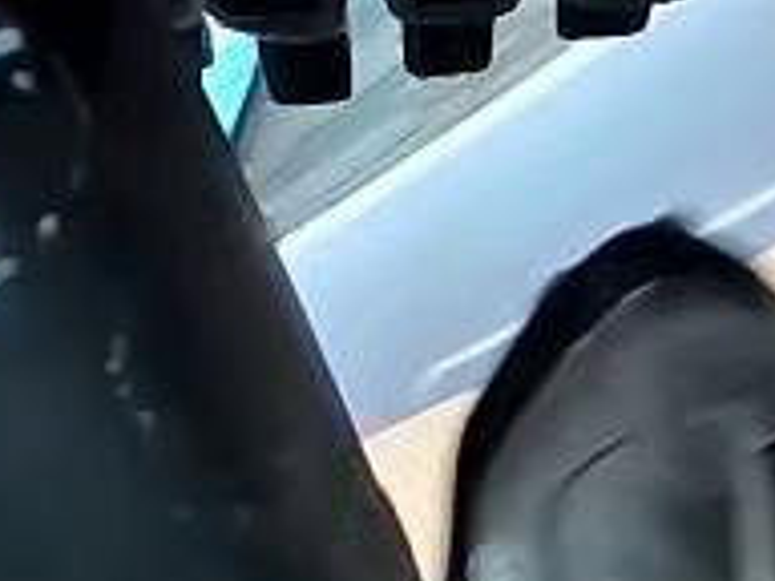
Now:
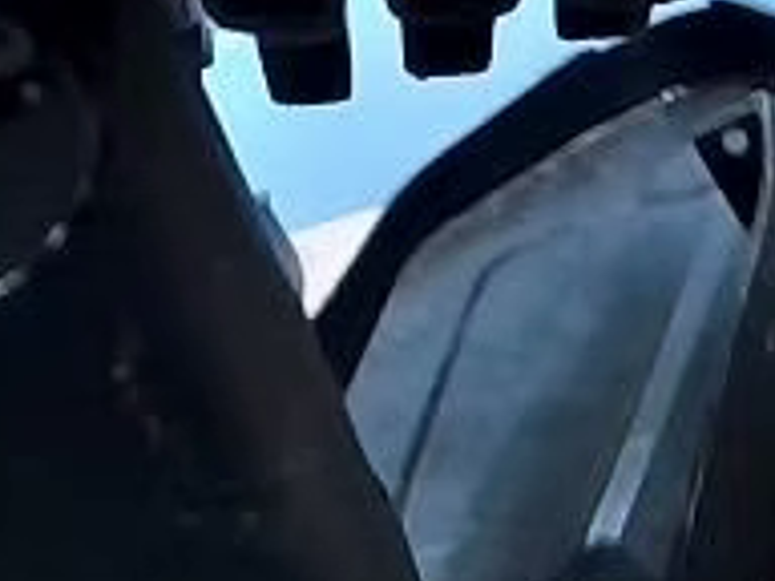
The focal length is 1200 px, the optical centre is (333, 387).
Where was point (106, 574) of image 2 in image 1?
on the gripper
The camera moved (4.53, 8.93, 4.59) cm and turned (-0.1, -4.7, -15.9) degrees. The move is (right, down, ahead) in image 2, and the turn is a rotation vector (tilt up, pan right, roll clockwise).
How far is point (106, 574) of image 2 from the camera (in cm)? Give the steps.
Same point in image 1: it moves with the camera, so can't triangulate
Estimated depth ≈ 6.5 cm
